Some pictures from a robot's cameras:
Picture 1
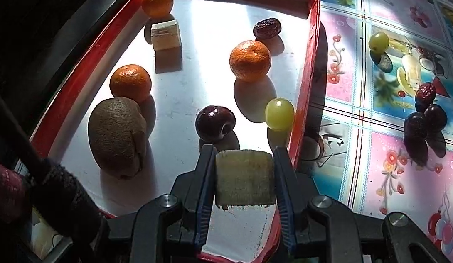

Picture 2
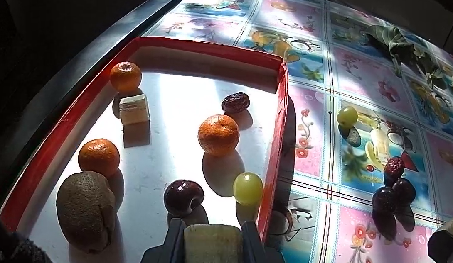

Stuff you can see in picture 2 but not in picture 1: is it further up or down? up
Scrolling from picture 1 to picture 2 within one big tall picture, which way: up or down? up
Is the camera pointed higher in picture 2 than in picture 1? yes
